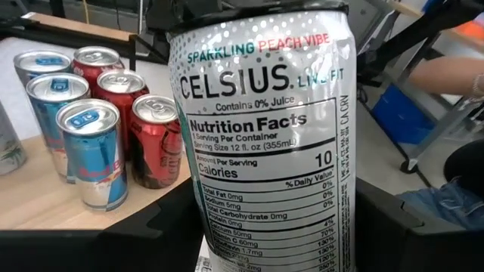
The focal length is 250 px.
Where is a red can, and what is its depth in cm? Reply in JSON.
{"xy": [155, 131], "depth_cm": 27.2}
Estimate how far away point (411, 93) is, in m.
2.491
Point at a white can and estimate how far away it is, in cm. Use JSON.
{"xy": [262, 67], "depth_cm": 5.4}
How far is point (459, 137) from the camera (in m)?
1.987
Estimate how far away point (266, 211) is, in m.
0.066
